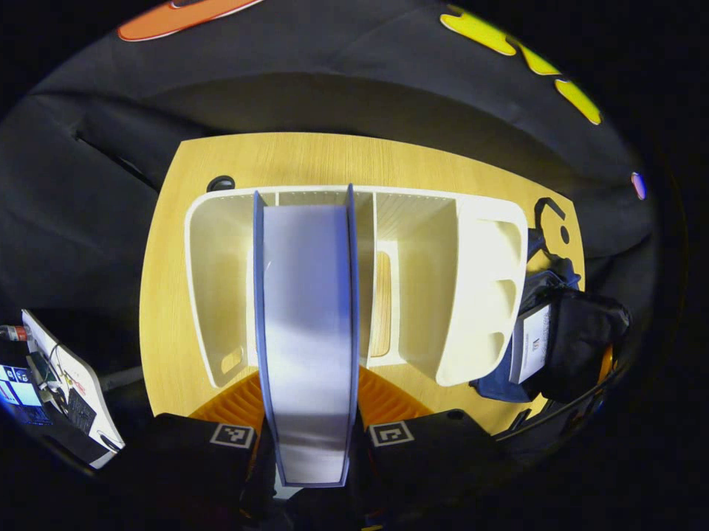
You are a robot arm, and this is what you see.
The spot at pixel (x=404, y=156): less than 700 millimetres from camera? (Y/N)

Y

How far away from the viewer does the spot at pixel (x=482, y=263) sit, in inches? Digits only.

8.1

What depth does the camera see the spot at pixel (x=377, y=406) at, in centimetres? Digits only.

8.9

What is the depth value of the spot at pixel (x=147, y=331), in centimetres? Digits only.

27.2

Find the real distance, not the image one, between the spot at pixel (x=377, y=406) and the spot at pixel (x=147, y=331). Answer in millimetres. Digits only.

412

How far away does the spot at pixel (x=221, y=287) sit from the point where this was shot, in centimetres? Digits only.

22.8

